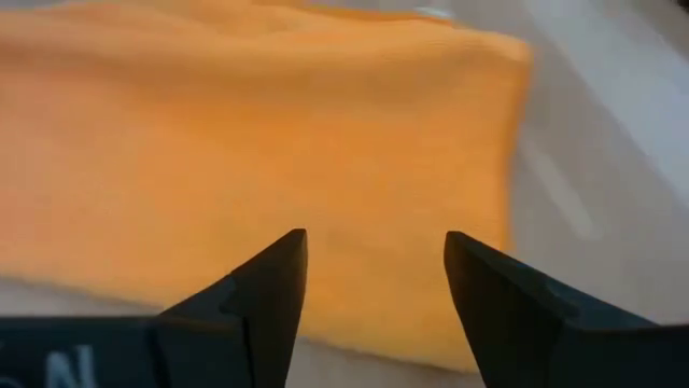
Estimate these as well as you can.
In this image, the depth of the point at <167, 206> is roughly 7 inches.
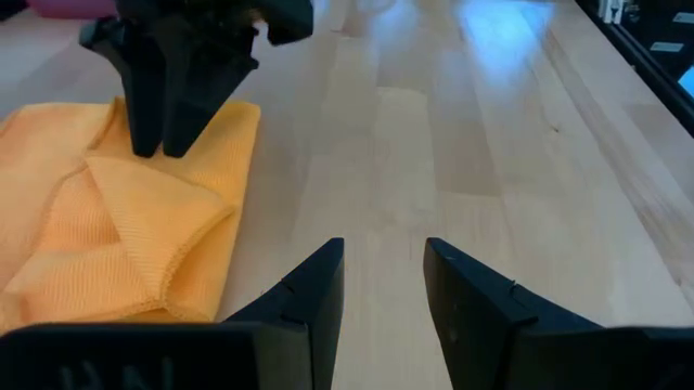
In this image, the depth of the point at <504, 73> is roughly 14 inches.
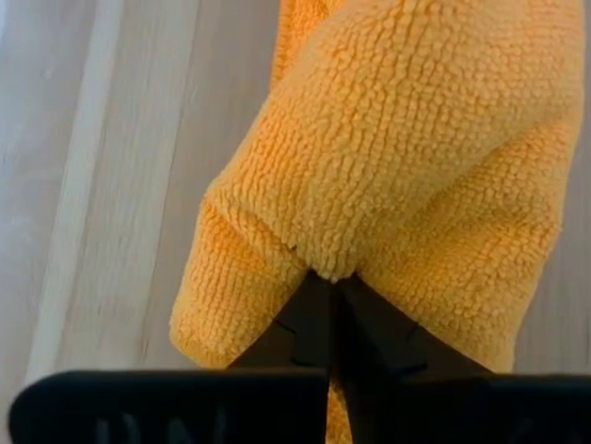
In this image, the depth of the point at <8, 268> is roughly 6 inches.
